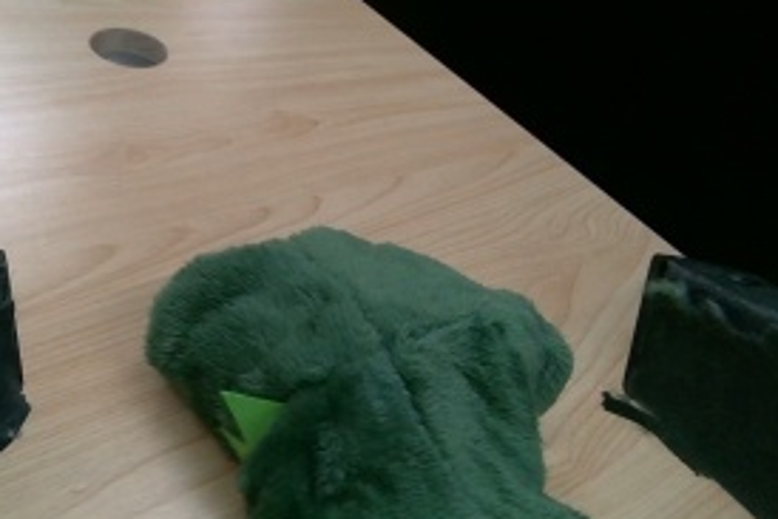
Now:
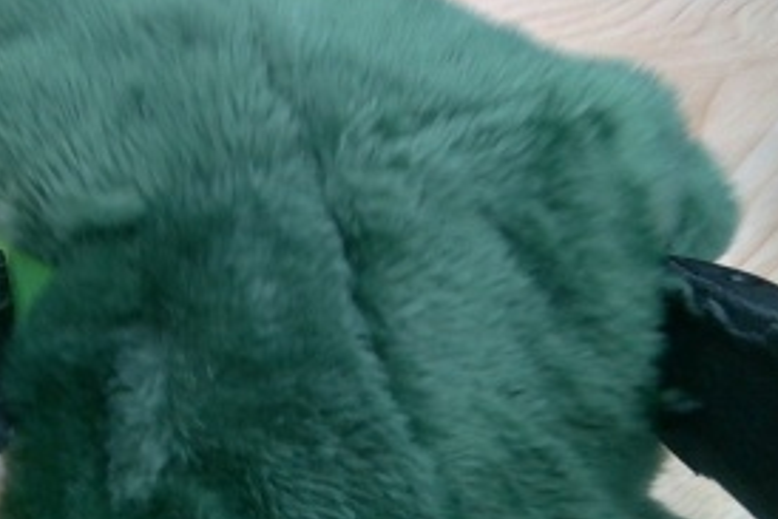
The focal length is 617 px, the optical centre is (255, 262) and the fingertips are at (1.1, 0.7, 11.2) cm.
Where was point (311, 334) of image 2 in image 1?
[399, 420]
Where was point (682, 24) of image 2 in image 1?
[554, 229]
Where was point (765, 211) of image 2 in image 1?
[612, 348]
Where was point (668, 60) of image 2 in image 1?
[547, 255]
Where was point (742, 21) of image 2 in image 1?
[591, 224]
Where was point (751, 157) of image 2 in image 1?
[602, 314]
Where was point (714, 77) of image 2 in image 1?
[575, 264]
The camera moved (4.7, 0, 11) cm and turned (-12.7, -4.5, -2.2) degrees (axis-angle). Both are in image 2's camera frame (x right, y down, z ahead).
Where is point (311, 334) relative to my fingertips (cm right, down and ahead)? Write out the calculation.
Same point in image 1: (399, 420)
Lens distortion: small
Corrected for the turn = (399, 420) rotated by (12.7, 4.5, 2.2) degrees = (442, 288)
Disparity in x = 442 - 311 = 131 px
Pixels from centre = 442 - 255 = 187 px
Depth = (focal length * move right - pixels from centre * move ahead) / disparity = (617 * 4.7 - 187 * 11) / 131 = (2899.9 - 2057) / 131 = 842.9 / 131 = 6.4 cm
Right of the camera = (x - centre x) * depth / focal length = (311 - 255) * 6.4 / 617 = 0.6 cm
Down from the camera = (y - centre y) * depth / focal length = (334 - 262) * 6.4 / 617 = 0.7 cm
Offset = (right, down, depth) - fingertips = (0.6, 0.7, 6.4) - (1.1, 0.7, 11.2) = (-0.5, 0.0, -4.8) cm
If I closed now, would that point be between the fingertips? maybe
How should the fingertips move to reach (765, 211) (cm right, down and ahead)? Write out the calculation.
Same point in image 1: (612, 348)
Lens distortion: small
Corrected for the turn = (612, 348) rotated by (12.7, 4.5, 2.2) degrees = (675, 227)
Disparity in x = 675 - 765 = -90 px
Pixels from centre = 675 - 255 = 420 px
Depth = (focal length * move right - pixels from centre * move ahead) / disparity = (617 * 4.7 - 420 * 11) / (-90) = (2899.9 - 4620) / (-90) = -1720.1 / (-90) = 19.1 cm
Right of the camera: about 16.0 cm
Down from the camera: about -1.6 cm
Offset = (right, down, depth) - fingertips = (16.0, -1.6, 19.1) - (1.1, 0.7, 11.2) = (14.9, -2.3, 7.9) cm
If I closed now, would that point be between the fingertips? no
